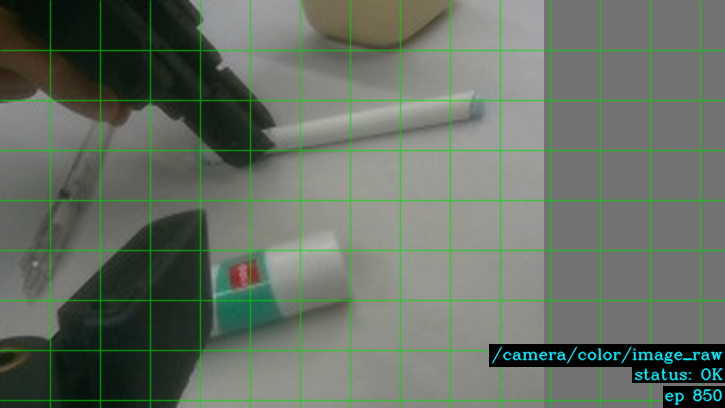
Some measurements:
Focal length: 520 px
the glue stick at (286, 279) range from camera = 0.177 metres.
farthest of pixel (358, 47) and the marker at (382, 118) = Pixel (358, 47).
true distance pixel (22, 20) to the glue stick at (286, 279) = 0.134 metres.
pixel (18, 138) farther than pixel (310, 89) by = 0.055 metres.
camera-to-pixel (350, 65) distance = 0.312 metres.
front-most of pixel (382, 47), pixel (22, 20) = Pixel (22, 20).
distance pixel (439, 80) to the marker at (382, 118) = 0.050 metres.
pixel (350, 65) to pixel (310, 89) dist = 0.031 metres.
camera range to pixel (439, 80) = 0.275 metres.
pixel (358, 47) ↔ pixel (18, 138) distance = 0.228 metres.
